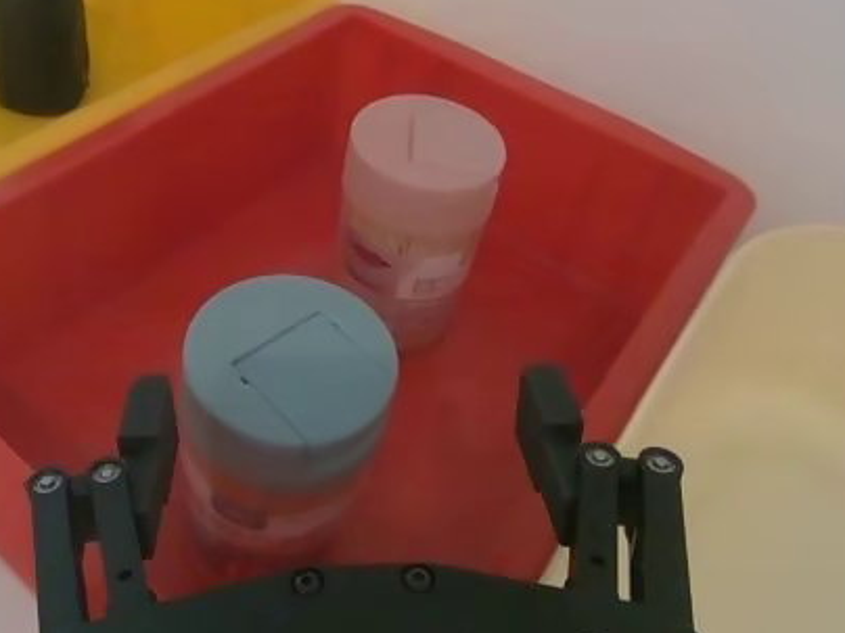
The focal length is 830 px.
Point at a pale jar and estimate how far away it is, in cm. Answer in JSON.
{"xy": [423, 199], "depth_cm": 24.7}
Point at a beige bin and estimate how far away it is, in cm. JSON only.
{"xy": [823, 335], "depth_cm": 27.4}
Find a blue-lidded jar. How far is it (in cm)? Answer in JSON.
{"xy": [287, 379], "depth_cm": 18.6}
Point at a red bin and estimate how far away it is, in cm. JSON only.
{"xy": [65, 255], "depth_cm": 27.2}
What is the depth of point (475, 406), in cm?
28.8
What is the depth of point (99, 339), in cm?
28.8
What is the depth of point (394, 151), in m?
0.25
